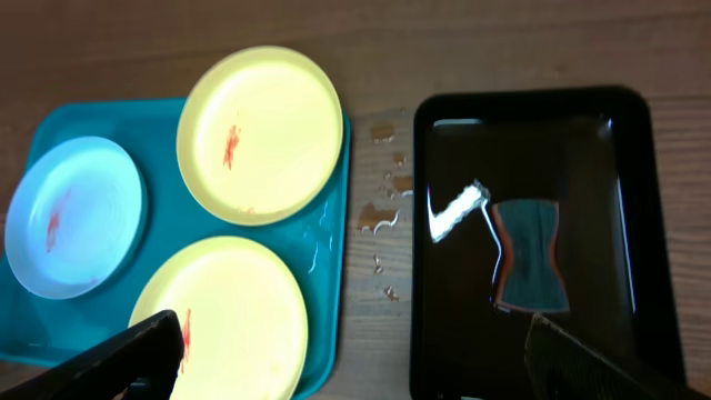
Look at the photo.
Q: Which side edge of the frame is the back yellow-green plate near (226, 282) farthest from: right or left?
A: right
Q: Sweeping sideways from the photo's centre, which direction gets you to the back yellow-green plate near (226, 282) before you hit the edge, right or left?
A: left
